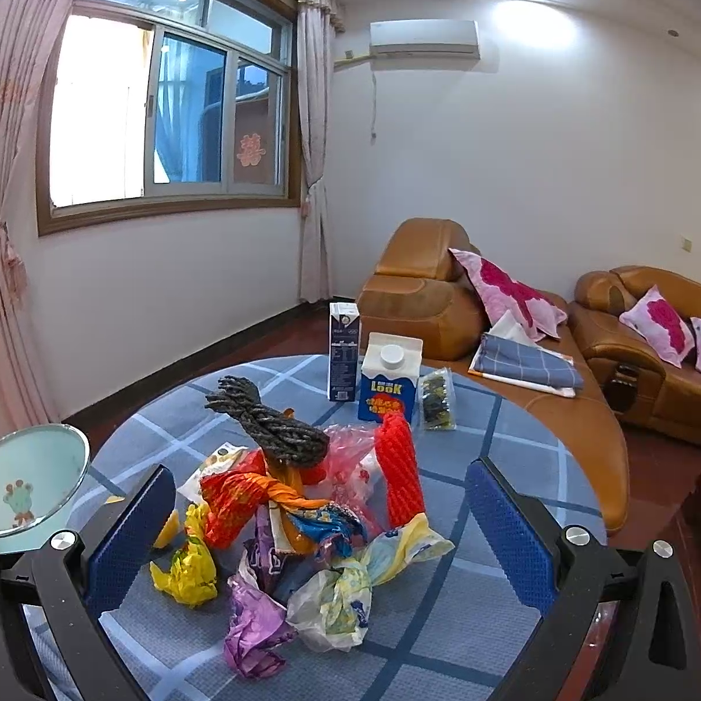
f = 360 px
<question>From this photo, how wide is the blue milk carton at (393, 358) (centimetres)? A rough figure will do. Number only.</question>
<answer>7</answer>
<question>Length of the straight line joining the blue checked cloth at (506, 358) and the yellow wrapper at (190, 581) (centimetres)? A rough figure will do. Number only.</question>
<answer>117</answer>
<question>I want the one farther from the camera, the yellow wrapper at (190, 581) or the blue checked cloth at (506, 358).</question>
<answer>blue checked cloth</answer>
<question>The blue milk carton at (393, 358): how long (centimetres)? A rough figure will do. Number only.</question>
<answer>10</answer>
